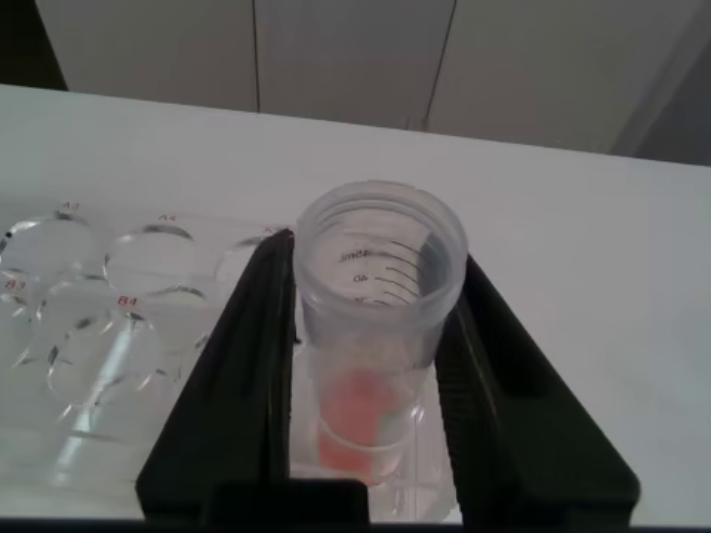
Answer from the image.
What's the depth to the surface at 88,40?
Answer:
The camera is 83.1 cm from the surface at 88,40.
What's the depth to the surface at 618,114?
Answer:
The camera is 82.2 cm from the surface at 618,114.
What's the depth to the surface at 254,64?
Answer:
The camera is 89.8 cm from the surface at 254,64.
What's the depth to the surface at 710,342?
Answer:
The camera is 23.4 cm from the surface at 710,342.
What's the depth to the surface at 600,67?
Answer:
The camera is 80.8 cm from the surface at 600,67.
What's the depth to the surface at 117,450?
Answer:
The camera is 16.8 cm from the surface at 117,450.
